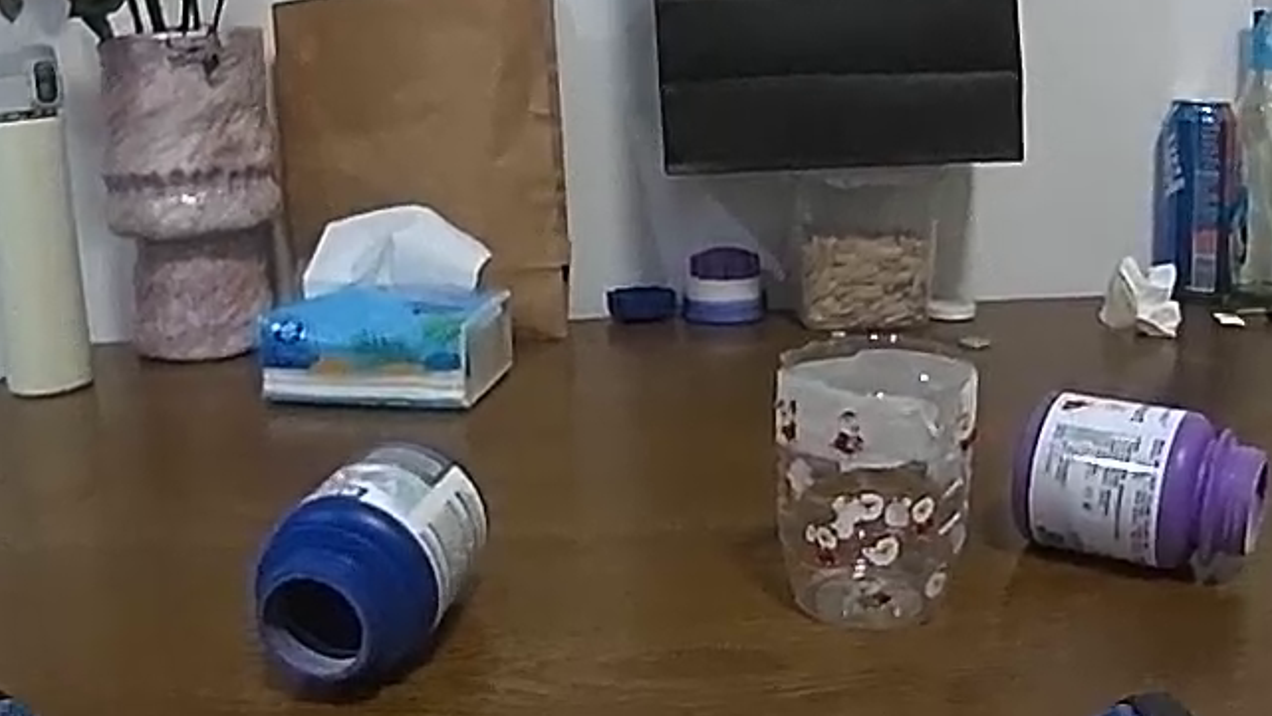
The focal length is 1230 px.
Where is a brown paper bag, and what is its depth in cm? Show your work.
Pixel: (419, 96)
Endpoints: (280, 138), (559, 121)
Size in the image = sqrt((559 - 280)^2 + (138 - 121)^2) = 280 px
Real size ≈ 20.8 cm
Distance from the camera = focal length * real size / size in the image = 1230 * 20.8 / 280 = 91.4 cm
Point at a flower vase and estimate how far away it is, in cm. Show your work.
Pixel: (187, 149)
Endpoints: (107, 200), (279, 191)
Size in the image = sqrt((279 - 107)^2 + (200 - 191)^2) = 172 px
Real size ≈ 12.5 cm
Distance from the camera = focal length * real size / size in the image = 1230 * 12.5 / 172 = 89.4 cm
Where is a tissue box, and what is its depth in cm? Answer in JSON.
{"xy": [352, 346], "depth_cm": 71.1}
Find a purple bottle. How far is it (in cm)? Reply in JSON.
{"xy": [1102, 480], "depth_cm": 43.4}
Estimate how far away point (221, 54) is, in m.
0.814
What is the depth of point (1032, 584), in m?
0.445
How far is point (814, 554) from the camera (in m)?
0.418
